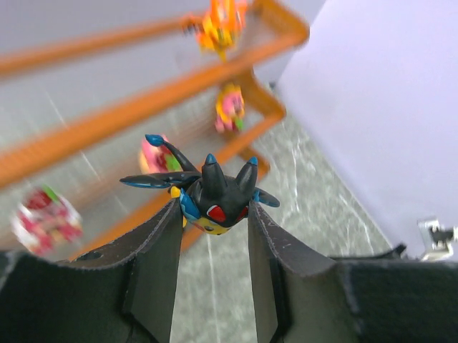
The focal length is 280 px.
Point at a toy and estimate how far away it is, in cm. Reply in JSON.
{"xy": [215, 198], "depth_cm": 13.9}
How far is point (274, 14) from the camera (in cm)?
42.6
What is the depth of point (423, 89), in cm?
56.4
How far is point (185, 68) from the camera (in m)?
0.290
